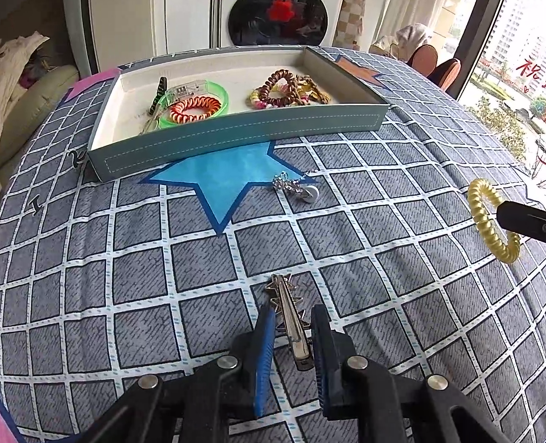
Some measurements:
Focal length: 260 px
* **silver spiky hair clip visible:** true
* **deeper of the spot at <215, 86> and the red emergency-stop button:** red emergency-stop button not visible
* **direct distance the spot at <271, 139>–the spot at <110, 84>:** 340 millimeters
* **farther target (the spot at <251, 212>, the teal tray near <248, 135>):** the teal tray near <248, 135>
